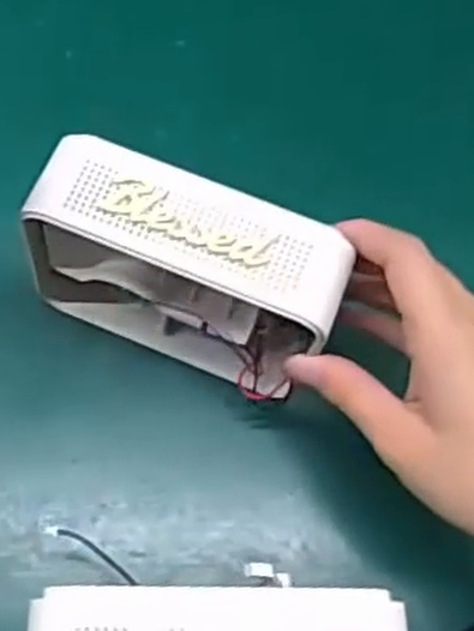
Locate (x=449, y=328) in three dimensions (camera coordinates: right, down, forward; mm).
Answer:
(74, 4, 321)

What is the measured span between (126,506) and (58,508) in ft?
0.099

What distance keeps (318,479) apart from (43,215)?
0.558 ft

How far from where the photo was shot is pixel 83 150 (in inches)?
13.48

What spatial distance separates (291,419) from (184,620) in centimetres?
14.1

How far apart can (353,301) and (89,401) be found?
0.412ft

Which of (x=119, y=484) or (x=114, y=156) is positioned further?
(x=119, y=484)

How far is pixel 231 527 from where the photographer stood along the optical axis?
391 mm

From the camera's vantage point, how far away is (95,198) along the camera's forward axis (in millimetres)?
332

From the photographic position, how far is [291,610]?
29.2cm

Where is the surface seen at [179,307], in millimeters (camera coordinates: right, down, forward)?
(-24, -3, 368)

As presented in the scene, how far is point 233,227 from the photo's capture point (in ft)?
1.088

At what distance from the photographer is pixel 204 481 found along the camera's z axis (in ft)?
1.301

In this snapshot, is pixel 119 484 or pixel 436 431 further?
pixel 119 484

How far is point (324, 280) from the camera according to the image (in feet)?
1.101

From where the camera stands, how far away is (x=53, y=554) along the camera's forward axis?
0.379m

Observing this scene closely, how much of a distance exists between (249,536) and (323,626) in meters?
0.102

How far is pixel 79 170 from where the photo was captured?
1.104 ft

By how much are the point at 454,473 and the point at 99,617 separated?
133 mm

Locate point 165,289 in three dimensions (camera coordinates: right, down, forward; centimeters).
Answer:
(-3.0, -1.1, 36.5)
